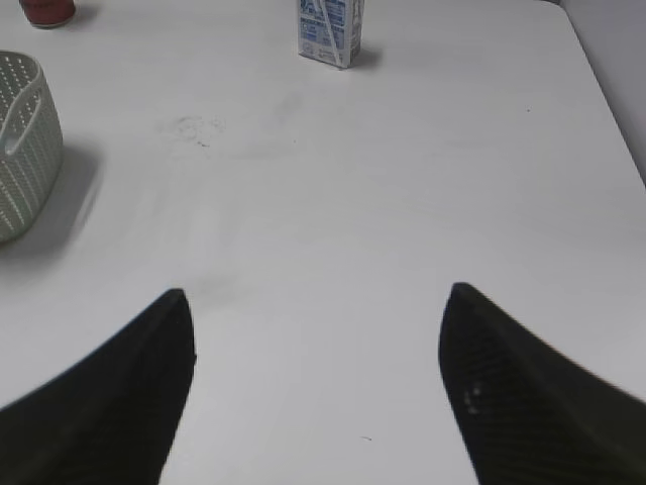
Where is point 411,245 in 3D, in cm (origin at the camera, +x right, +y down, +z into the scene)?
(6.9, 1.7, 39.7)

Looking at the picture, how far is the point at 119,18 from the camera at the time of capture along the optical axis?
603mm

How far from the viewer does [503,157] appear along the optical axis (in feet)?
1.510

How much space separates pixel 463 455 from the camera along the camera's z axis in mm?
300

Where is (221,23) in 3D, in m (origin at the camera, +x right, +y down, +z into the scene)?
(-0.124, -0.240, 0.598)

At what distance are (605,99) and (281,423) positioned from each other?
0.453 m

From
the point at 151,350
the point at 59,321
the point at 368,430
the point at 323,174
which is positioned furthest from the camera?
the point at 323,174

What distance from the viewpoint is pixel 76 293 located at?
1.200ft

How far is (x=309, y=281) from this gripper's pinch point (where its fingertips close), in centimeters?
25.5

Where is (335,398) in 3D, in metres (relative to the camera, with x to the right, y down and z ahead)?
(0.007, 0.112, 0.320)

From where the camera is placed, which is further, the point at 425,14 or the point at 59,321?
the point at 425,14

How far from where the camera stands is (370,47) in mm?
570

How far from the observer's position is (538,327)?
13.91 inches

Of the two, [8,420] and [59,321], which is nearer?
[8,420]

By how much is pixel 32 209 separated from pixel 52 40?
0.929ft

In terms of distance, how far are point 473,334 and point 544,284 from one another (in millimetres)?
307

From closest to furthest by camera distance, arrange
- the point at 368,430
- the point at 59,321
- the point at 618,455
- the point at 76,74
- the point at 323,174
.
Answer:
the point at 618,455
the point at 368,430
the point at 59,321
the point at 323,174
the point at 76,74

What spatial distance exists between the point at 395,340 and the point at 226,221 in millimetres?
167

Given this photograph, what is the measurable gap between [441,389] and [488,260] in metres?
0.114

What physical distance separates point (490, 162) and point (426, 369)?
0.214 meters

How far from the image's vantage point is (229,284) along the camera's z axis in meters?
0.372

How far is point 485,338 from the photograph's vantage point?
0.313ft

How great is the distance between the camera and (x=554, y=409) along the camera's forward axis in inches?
2.81

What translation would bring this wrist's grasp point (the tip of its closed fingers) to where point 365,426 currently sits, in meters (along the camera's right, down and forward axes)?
(0.026, 0.100, 0.188)

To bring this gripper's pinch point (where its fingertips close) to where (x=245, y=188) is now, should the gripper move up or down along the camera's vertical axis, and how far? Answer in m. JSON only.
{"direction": "up", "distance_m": 0.057}

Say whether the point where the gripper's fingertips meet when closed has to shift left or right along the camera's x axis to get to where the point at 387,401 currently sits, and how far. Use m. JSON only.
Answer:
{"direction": "right", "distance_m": 0.041}

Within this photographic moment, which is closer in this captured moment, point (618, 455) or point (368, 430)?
point (618, 455)
